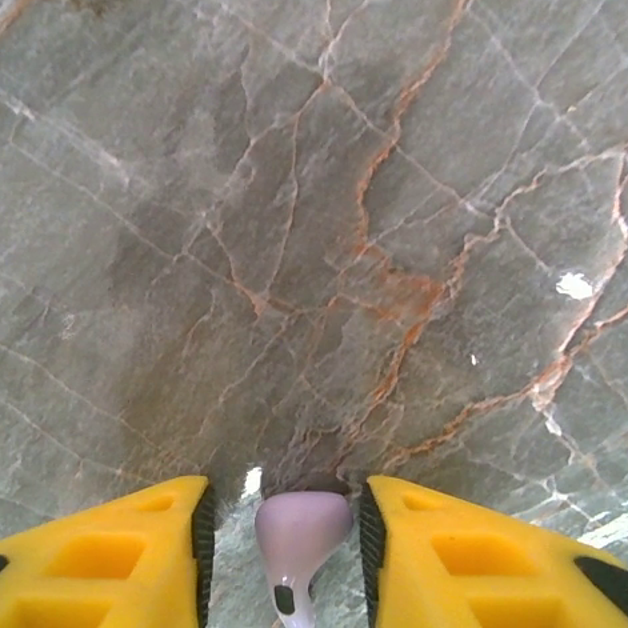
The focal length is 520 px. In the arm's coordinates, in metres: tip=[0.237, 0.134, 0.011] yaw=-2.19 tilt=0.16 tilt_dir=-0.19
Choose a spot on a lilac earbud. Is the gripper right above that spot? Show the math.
Lilac earbud: at (302, 527)
Where the gripper would land: (290, 499)
Error right in the image: about 0.002 m
Error up in the image: about 0.002 m
Image right, in the arm's axes = (cos(yaw), sin(yaw)) = (cos(-2.19), sin(-2.19)) = (-0.580, -0.814)
Image up, in the arm's axes = (-sin(yaw), cos(yaw)) = (0.814, -0.580)
Move = error right * image right + error up * image up = 0.002 * (-0.580, -0.814) + 0.002 * (0.814, -0.580) = (0.000, -0.003) m
Goal = tip + move = (0.237, 0.134) + (0.000, -0.003) = (0.237, 0.131) m
Length of the move = sqrt(0.000^2 + (-0.003)^2) = 0.003 m
Lined up (within 0.02 m)? 0.003 < 0.02, so yes
